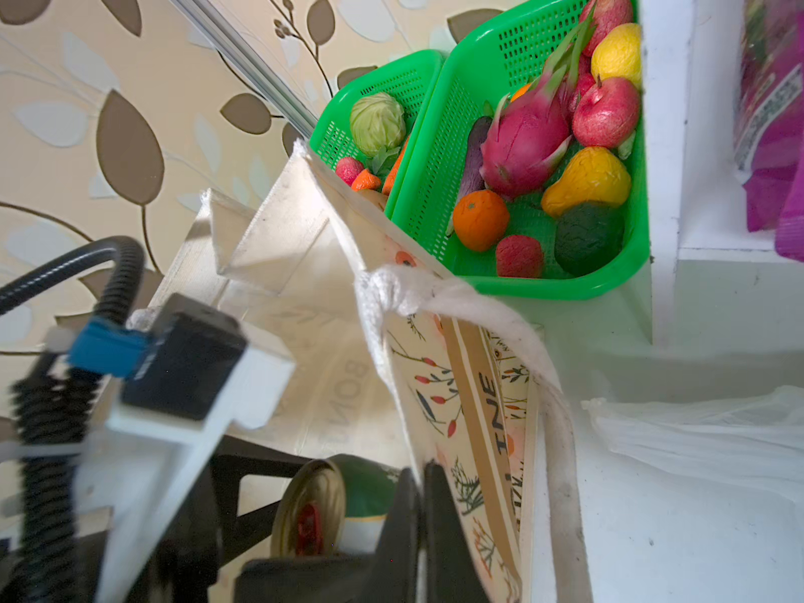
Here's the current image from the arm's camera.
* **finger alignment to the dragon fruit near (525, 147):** 11.5 cm right; 5.5 cm up
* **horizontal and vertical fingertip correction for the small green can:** 4.4 cm left; 8.1 cm down
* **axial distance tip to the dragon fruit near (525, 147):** 32.5 cm
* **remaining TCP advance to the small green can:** 4.1 cm
